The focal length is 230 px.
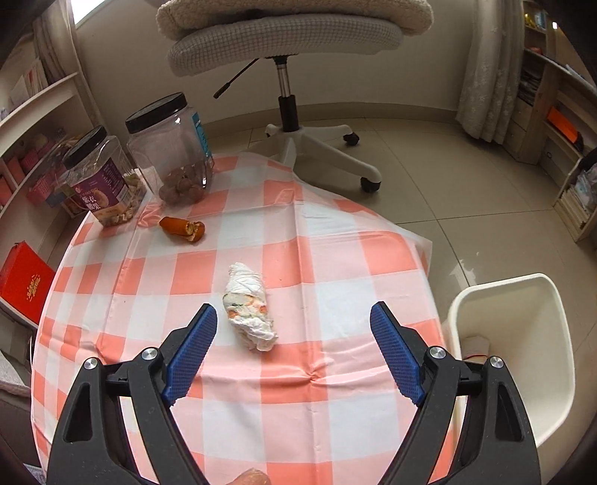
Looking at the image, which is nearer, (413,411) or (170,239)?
(413,411)

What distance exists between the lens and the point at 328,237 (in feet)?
0.828

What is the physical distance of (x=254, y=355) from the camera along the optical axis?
7.27 inches

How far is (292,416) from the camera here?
0.489 feet

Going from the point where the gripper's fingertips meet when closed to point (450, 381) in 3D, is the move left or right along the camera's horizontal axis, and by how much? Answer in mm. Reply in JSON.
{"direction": "right", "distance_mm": 52}

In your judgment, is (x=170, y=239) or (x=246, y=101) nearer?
(x=170, y=239)

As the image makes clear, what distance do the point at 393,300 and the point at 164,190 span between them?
1.123ft

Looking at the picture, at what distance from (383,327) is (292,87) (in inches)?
45.90

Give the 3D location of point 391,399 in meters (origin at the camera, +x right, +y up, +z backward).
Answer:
(0.081, -0.125, -0.146)

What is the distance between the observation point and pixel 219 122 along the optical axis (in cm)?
103.7

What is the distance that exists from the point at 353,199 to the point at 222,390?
617 millimetres

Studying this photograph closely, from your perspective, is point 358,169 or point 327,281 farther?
point 358,169

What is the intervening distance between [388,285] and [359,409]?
121mm

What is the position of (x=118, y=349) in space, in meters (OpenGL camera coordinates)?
(-0.204, -0.119, -0.190)

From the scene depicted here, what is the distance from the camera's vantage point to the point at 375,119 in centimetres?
102.5

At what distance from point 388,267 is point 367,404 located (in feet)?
0.447

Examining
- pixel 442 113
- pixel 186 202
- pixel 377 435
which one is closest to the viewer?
pixel 377 435

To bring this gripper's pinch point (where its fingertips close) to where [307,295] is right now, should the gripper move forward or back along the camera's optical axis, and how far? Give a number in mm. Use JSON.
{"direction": "forward", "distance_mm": 83}

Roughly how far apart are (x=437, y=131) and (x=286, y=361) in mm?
1286

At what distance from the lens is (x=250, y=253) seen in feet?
0.833

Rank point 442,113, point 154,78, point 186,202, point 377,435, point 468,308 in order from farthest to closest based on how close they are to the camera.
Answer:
point 442,113 > point 154,78 > point 186,202 > point 468,308 > point 377,435

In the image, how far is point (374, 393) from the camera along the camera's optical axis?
6.01 inches

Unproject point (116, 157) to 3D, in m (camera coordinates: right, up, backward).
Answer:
(-0.294, 0.148, -0.275)

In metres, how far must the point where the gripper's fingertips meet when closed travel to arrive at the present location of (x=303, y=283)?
0.091

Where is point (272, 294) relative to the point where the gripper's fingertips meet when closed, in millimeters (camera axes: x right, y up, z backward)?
(-20, -11, -91)

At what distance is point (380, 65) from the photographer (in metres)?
0.816

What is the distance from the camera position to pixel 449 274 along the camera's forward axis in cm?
48.3
